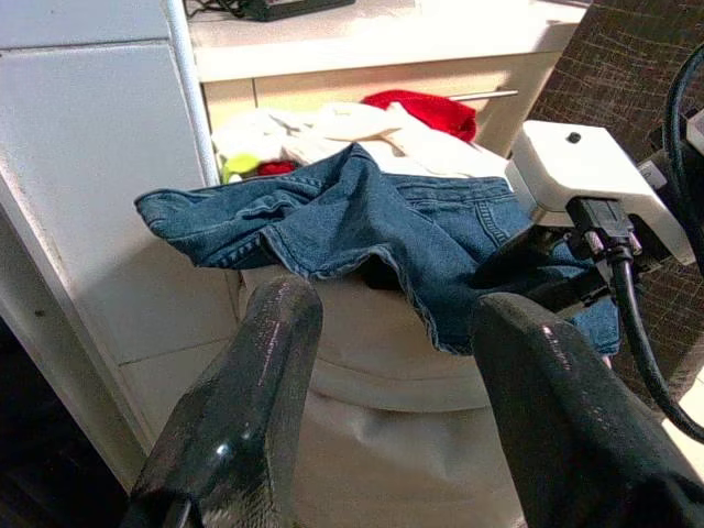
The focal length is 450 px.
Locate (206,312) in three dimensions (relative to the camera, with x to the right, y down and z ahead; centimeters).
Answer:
(-12.6, 4.2, 37.7)

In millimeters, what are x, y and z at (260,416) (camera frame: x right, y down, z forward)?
(-13, 21, 61)

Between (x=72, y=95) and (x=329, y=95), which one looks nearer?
(x=72, y=95)

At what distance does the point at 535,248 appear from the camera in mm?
235

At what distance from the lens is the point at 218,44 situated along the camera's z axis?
1.866ft

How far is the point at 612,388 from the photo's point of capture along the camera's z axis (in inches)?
2.51

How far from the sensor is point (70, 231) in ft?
0.938

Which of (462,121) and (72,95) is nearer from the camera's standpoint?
(72,95)

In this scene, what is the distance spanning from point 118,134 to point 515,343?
26.3 centimetres

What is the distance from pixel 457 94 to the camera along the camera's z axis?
678mm

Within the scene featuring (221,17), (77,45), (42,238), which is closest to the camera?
(77,45)

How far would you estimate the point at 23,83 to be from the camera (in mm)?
229

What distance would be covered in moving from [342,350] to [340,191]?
104mm

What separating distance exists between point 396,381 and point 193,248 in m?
0.145

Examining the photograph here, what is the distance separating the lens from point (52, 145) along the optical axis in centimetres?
25.2

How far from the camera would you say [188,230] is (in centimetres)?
26.1

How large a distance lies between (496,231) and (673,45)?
394mm

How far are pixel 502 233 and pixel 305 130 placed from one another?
0.231m

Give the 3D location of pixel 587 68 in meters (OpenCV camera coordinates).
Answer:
(0.318, -0.266, 0.611)

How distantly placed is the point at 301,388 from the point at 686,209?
18.0 centimetres

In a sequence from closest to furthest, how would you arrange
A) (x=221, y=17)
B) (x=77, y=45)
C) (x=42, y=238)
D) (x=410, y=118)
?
1. (x=77, y=45)
2. (x=42, y=238)
3. (x=410, y=118)
4. (x=221, y=17)

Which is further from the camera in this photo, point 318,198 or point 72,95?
point 318,198

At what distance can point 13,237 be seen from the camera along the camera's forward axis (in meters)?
0.270
